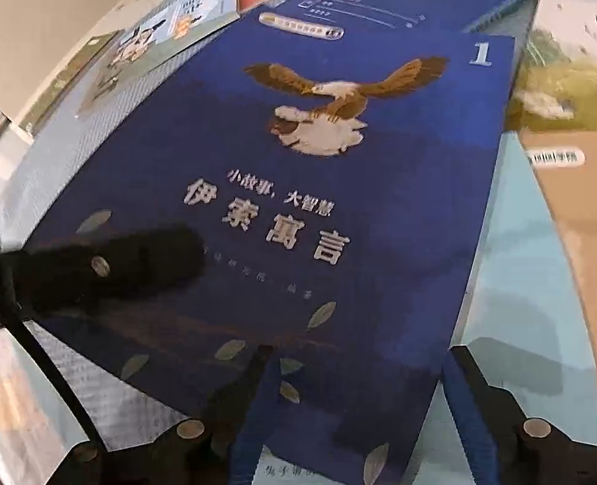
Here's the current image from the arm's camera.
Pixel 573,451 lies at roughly 55 mm from the camera.
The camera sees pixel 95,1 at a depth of 1278 mm.
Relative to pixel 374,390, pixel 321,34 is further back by 91 mm.
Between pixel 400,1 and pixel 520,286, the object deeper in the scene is pixel 400,1.
